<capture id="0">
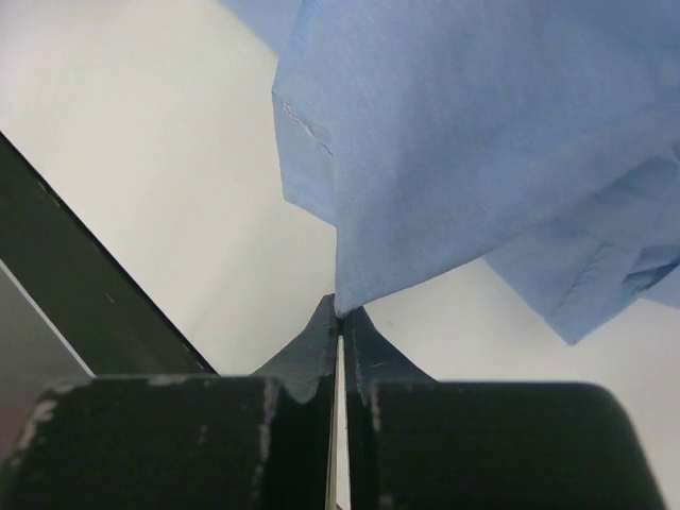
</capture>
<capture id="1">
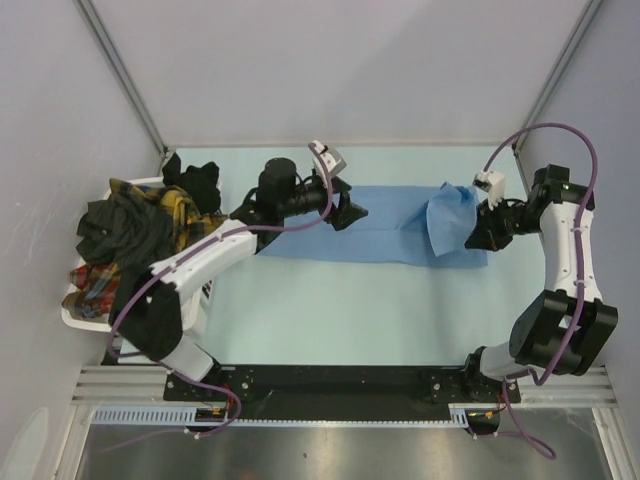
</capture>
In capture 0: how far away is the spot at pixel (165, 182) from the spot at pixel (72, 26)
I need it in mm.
Roughly 190 mm.
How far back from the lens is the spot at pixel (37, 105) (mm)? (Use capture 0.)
452 mm.
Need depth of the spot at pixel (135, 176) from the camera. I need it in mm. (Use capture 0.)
Somewhere near 416 mm.
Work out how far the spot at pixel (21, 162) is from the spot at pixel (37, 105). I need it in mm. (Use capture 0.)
~67 mm
